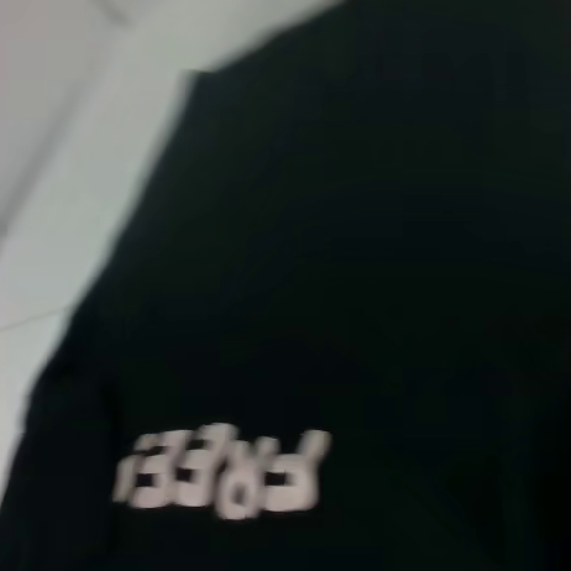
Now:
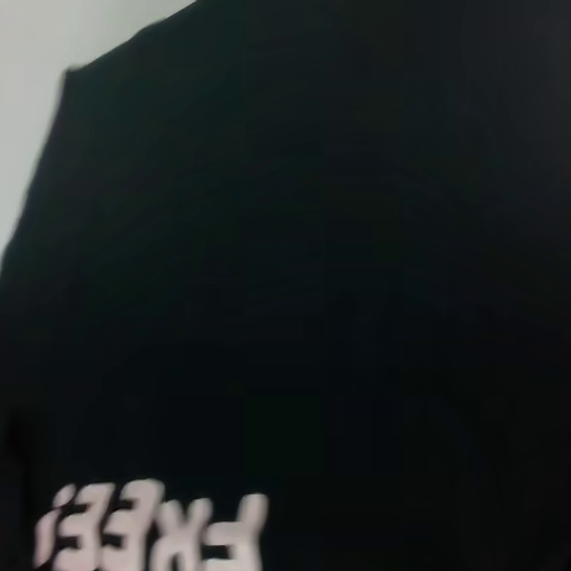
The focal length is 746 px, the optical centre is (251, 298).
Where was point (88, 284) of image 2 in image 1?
[179, 261]
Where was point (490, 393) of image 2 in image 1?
[543, 330]
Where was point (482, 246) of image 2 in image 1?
[546, 202]
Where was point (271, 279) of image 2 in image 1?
[345, 245]
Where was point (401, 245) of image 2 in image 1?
[469, 206]
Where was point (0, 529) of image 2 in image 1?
[87, 470]
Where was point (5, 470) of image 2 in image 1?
[95, 419]
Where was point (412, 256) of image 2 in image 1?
[479, 215]
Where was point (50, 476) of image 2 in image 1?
[133, 427]
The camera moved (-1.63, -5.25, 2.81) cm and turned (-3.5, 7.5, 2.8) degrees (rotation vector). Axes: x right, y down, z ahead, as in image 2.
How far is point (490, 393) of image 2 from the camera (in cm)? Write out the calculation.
Same point in image 1: (543, 330)
Lens distortion: small
With the camera's turn undone = (543, 330) rotated by (3.5, -7.5, -2.8) degrees = (435, 273)
Disparity in y = 273 - 393 = -120 px
Pixels from centre = 273 - 298 = -25 px
Depth = (focal length * move down - pixels from centre * move ahead) / disparity = (746 * (-5.25) - (-25) * 2.81) / (-120) = (-3916.5 - (-70.25)) / (-120) = -3846.25 / (-120) = 32.1 cm
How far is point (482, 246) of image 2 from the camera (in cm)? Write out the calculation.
Same point in image 1: (546, 202)
Lens distortion: small
With the camera's turn undone = (546, 202) rotated by (3.5, -7.5, -2.8) degrees = (435, 149)
Disparity in y = 149 - 246 = -97 px
Pixels from centre = 149 - 298 = -149 px
Depth = (focal length * move down - pixels from centre * move ahead) / disparity = (746 * (-5.25) - (-149) * 2.81) / (-97) = (-3916.5 - (-418.69)) / (-97) = -3497.81 / (-97) = 36.1 cm
